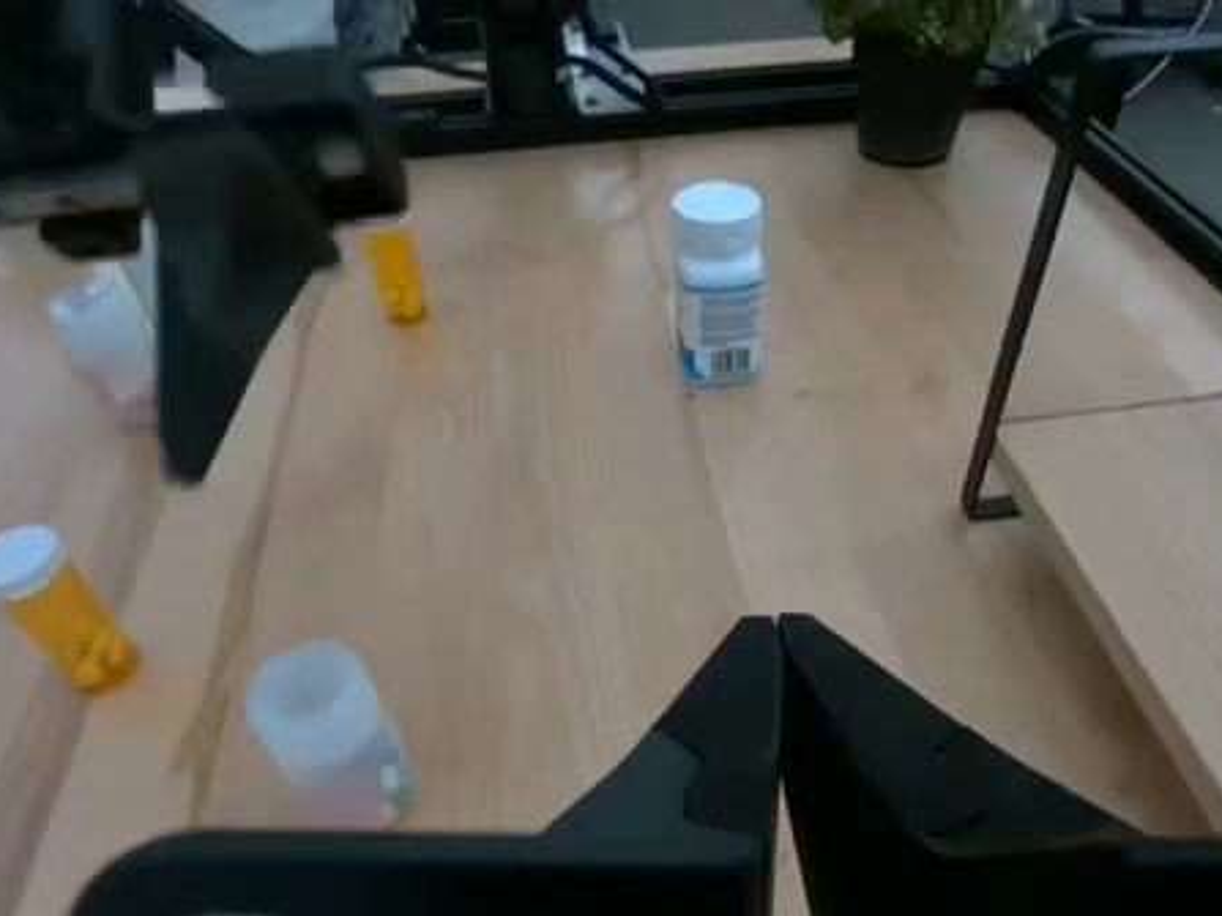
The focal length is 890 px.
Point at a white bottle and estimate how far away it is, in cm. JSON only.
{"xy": [717, 206], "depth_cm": 38.4}
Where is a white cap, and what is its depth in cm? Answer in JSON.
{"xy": [12, 564], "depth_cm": 27.0}
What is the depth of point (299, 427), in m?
0.410
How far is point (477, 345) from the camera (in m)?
0.454
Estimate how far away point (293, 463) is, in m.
0.393
